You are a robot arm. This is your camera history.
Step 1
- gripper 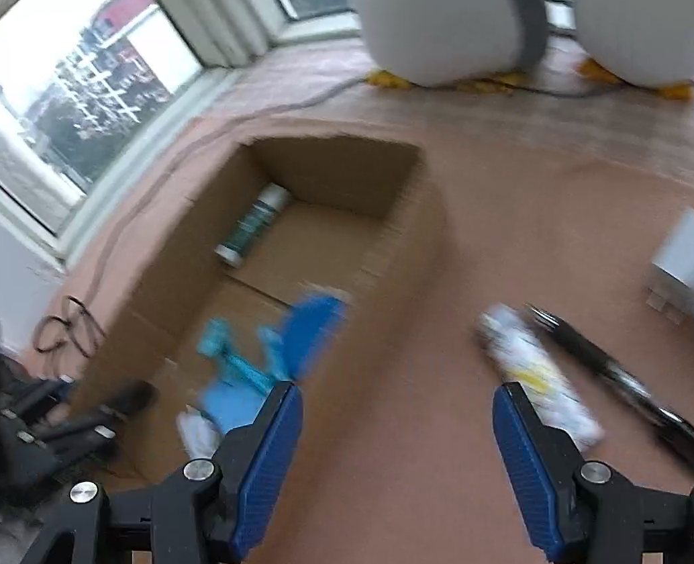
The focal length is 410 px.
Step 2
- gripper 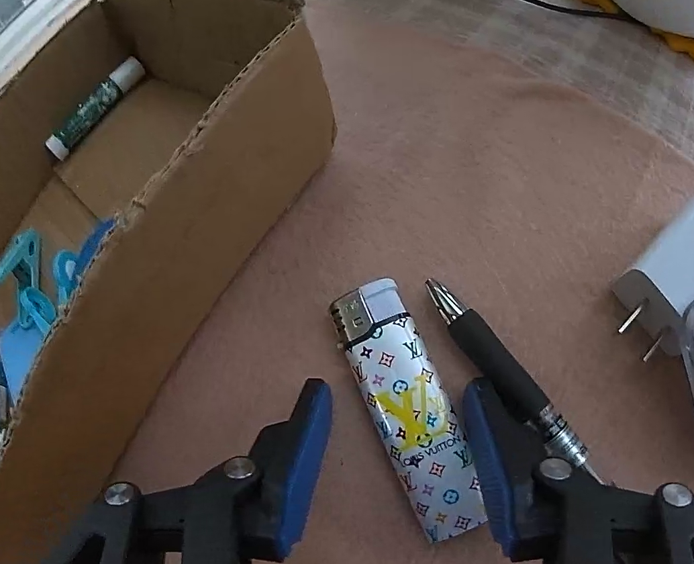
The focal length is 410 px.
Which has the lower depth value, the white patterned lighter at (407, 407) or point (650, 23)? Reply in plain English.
Going with the white patterned lighter at (407, 407).
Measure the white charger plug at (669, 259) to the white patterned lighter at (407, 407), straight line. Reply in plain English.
Roughly 96 mm in a straight line.
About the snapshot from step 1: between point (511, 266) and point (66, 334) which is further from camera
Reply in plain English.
It would be point (66, 334).
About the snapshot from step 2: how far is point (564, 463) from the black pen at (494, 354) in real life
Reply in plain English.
My estimate is 51 mm.
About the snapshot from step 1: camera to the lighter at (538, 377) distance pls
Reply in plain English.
Its depth is about 172 mm.
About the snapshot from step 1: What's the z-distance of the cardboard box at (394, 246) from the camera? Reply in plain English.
It's about 182 mm away.
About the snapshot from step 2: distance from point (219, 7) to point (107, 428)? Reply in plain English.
About 153 mm, straight-line.
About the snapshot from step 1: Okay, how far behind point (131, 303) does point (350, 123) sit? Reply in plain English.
101 mm, approximately.
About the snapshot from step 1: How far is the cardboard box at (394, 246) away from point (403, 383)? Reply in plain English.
They're about 76 mm apart.
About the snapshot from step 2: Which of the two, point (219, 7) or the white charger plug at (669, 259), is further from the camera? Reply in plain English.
The farther one is point (219, 7).
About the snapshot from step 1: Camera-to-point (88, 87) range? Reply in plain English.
It's 477 mm away.
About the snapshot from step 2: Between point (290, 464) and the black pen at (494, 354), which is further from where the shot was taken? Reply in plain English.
The black pen at (494, 354) is farther.
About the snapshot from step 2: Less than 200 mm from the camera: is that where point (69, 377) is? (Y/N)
Y
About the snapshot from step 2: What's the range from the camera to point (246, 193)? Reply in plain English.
121 mm, roughly.
